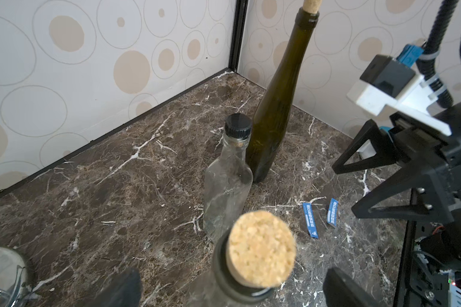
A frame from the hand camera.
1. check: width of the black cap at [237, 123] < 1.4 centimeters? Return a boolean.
False
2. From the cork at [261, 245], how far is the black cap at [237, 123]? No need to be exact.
~15 centimeters
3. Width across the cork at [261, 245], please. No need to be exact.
~2 centimeters
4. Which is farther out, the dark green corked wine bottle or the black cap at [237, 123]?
The dark green corked wine bottle
